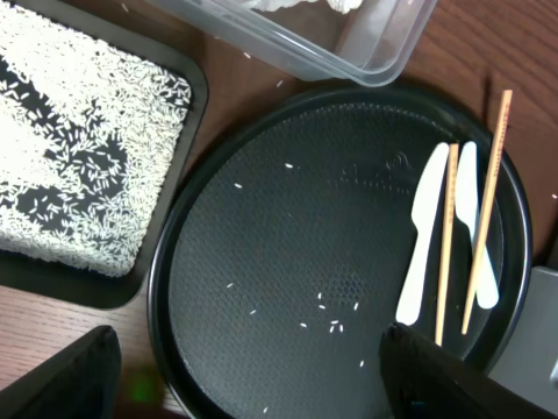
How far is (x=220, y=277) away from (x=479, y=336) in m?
0.28

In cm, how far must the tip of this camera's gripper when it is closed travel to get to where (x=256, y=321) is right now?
25.0

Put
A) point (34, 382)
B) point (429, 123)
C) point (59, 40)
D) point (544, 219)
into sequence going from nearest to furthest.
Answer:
point (34, 382)
point (59, 40)
point (429, 123)
point (544, 219)

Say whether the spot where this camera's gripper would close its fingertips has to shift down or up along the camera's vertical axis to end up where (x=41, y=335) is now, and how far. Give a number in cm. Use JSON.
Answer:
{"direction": "down", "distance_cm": 6.9}

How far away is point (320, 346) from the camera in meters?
0.36

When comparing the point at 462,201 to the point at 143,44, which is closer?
the point at 143,44

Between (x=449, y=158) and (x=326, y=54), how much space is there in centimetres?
19.5

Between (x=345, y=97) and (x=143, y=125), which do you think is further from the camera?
(x=345, y=97)

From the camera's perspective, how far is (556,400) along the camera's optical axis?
1.192ft

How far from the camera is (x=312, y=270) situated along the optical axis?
340 millimetres

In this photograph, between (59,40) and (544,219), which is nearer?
(59,40)

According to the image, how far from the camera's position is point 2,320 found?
0.922 feet

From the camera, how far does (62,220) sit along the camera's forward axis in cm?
27.4

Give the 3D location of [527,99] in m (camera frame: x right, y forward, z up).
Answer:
(0.229, 0.365, 0.102)

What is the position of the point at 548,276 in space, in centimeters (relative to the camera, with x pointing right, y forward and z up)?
(26.5, 39.0, -6.6)

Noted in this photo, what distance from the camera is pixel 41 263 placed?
273mm

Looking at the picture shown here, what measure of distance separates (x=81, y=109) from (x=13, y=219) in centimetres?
9.6

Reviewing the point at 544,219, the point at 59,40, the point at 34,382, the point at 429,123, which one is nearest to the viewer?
the point at 34,382

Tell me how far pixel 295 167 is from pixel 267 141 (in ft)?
0.11

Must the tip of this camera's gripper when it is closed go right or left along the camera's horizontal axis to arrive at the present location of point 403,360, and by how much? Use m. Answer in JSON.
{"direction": "right", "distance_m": 0.036}

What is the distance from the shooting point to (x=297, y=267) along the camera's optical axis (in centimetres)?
33.6

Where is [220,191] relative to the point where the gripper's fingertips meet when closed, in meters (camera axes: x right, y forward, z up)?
(-0.039, 0.206, 0.048)

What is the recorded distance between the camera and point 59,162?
0.868ft

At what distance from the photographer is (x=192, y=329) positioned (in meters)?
0.32

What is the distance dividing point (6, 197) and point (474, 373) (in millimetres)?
304

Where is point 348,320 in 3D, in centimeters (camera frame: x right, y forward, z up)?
(6.4, 36.2, -10.5)

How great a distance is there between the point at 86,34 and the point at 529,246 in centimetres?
42.5
